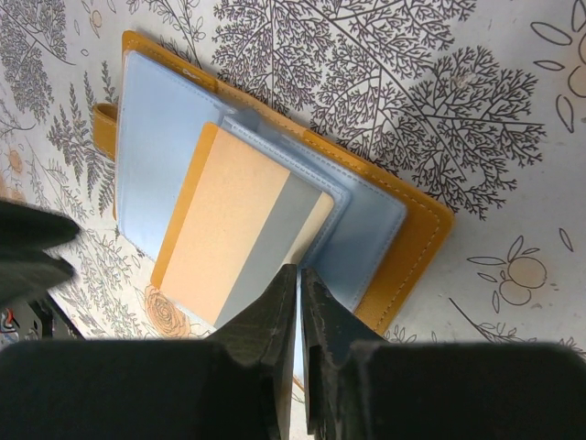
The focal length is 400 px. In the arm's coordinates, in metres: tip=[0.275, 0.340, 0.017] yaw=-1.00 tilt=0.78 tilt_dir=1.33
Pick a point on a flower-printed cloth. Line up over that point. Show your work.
Flower-printed cloth: pixel (505, 98)
Where the gripper would land: (314, 262)
Offset right in the image ≈ 0.061 m
Offset up in the image ≈ 0.063 m
Image right, in the arm's axes = (cos(yaw), sin(yaw)) = (cos(-1.00), sin(-1.00)) = (0.540, -0.841)
Image up, in the arm's axes = (-sin(yaw), cos(yaw)) = (0.841, 0.540)
Move = offset right × image right + offset up × image up = 0.061 × (0.540, -0.841) + 0.063 × (0.841, 0.540) = (0.086, -0.017) m
New position = tip + move = (0.275, 0.340) + (0.086, -0.017) = (0.361, 0.323) m
Length of the move = √(0.086² + (-0.017)²) = 0.088 m
Lined up before the move (within 0.02 m)? 0.088 ≥ 0.02, so no
